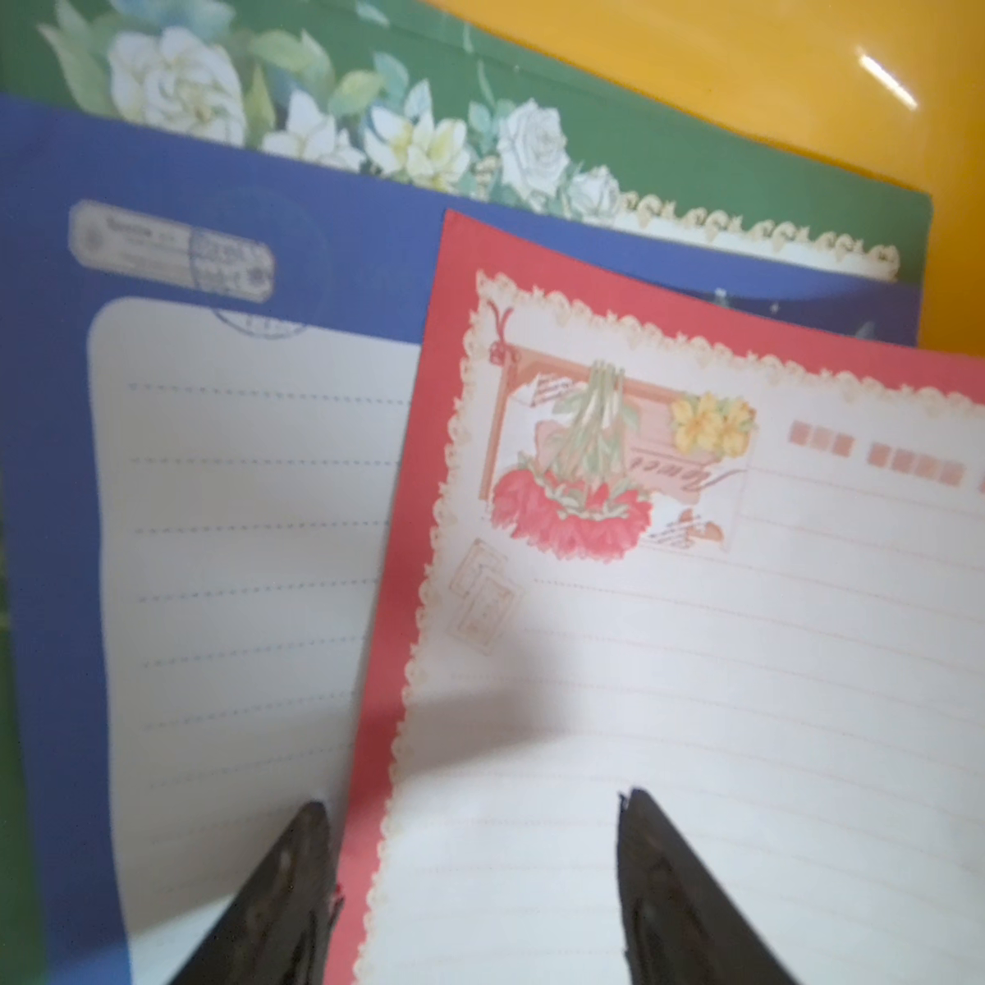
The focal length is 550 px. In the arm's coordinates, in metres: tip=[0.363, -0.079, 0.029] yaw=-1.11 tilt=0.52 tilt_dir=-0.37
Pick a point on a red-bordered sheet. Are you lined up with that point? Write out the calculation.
Red-bordered sheet: at (811, 680)
Going straight down, the gripper lands at: (462, 791)
Offset right in the picture ≈ 0.067 m
Offset up in the picture ≈ 0.015 m
Picture right, in the arm's axes = (cos(yaw), sin(yaw)) = (cos(-1.11), sin(-1.11)) = (0.445, -0.896)
Picture up, in the arm's axes = (-sin(yaw), cos(yaw)) = (0.896, 0.445)
Move = offset right × picture right + offset up × picture up = 0.067 × (0.445, -0.896) + 0.015 × (0.896, 0.445) = (0.043, -0.053) m
Target = tip + move = (0.363, -0.079) + (0.043, -0.053) = (0.406, -0.132) m
Length of the move = √(0.043² + (-0.053)²) = 0.068 m
Lined up (within 0.02 m)? 0.068 ≥ 0.02, so no
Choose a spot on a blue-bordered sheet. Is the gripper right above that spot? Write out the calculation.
Blue-bordered sheet: at (231, 528)
Going straight down, the gripper lands at: (462, 791)
Offset right in the picture ≈ -0.036 m
Offset up in the picture ≈ 0.048 m
Picture right, in the arm's axes = (cos(yaw), sin(yaw)) = (cos(-1.11), sin(-1.11)) = (0.445, -0.896)
Picture up, in the arm's axes = (-sin(yaw), cos(yaw)) = (0.896, 0.445)
Move = offset right × picture right + offset up × picture up = -0.036 × (0.445, -0.896) + 0.048 × (0.896, 0.445) = (0.027, 0.054) m
Target = tip + move = (0.363, -0.079) + (0.027, 0.054) = (0.390, -0.025) m
Length of the move = √(0.027² + 0.054²) = 0.060 m
Lined up (within 0.02 m)? 0.060 ≥ 0.02, so no
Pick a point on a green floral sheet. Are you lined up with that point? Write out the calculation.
Green floral sheet: at (469, 112)
Going straight down, the gripper lands at: (462, 791)
Offset right in the picture ≈ 0.001 m
Offset up in the picture ≈ 0.108 m
Picture right, in the arm's axes = (cos(yaw), sin(yaw)) = (cos(-1.11), sin(-1.11)) = (0.445, -0.896)
Picture up, in the arm's axes = (-sin(yaw), cos(yaw)) = (0.896, 0.445)
Move = offset right × picture right + offset up × picture up = 0.001 × (0.445, -0.896) + 0.108 × (0.896, 0.445) = (0.097, 0.047) m
Target = tip + move = (0.363, -0.079) + (0.097, 0.047) = (0.460, -0.032) m
Length of the move = √(0.097² + 0.047²) = 0.108 m
Lined up (within 0.02 m)? 0.108 ≥ 0.02, so no
